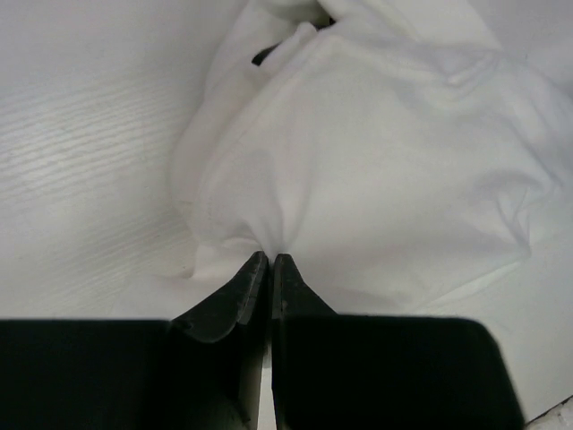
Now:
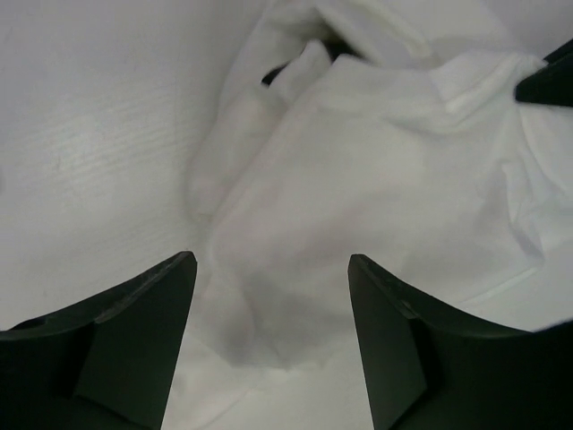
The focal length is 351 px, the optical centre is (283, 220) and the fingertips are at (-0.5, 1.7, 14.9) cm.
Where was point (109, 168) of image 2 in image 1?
[69, 162]
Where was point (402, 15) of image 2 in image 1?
[393, 4]
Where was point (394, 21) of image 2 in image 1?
[386, 9]
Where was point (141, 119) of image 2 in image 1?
[105, 110]
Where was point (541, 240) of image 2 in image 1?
[529, 232]
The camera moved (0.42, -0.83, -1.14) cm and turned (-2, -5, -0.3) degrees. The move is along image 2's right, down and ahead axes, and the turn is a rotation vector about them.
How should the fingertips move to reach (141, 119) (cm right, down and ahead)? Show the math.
Match in image 1: (105, 110)
Lens distortion: small
With the camera's turn undone = (105, 110) rotated by (2, 5, 0.3) degrees = (141, 100)
Disparity in y = 100 - 119 = -19 px
Pixels from centre = 100 - 220 = -120 px
Depth = (focal length · move down - pixels from centre · move ahead) / disparity = (351 · (-0.83) - (-120) · (-1.14)) / (-19) = (-291.33 - 136.8) / (-19) = -428.13 / (-19) = 22.5 cm
Right of the camera = (x - centre x) · depth / focal length = (141 - 283) · 22.5 / 351 = -9.1 cm
Down from the camera = (y - centre y) · depth / focal length = (119 - 220) · 22.5 / 351 = -6.5 cm
Offset = (right, down, depth) - fingertips = (-9.1, -6.5, 22.5) - (-0.5, 1.7, 14.9) = (-8.6, -8.2, 7.6) cm
Would closing now pinch that exact spot? no
